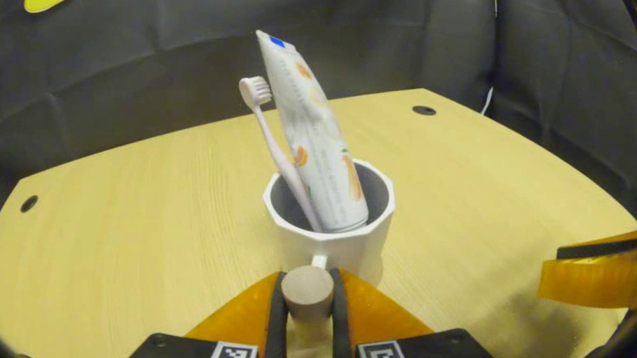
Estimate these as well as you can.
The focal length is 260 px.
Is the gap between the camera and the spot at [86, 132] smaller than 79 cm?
Yep
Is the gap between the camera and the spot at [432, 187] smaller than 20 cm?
Nope
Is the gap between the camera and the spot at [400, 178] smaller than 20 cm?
Nope
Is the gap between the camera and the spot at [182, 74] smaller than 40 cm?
Nope
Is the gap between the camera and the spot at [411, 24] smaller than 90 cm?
Yep
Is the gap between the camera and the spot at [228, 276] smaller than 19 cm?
Nope
